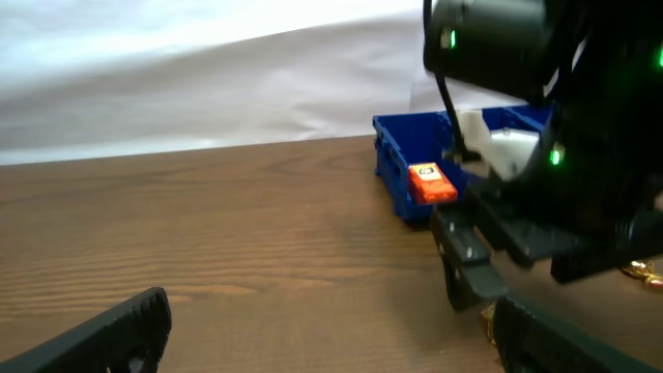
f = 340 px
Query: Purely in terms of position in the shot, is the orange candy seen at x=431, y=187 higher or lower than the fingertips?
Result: Higher
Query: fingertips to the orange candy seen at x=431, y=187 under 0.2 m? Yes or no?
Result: No
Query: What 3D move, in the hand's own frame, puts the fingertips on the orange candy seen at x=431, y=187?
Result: Right: 0.105 m, down: 0.098 m, forward: 0.282 m
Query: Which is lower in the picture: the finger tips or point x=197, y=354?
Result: Point x=197, y=354
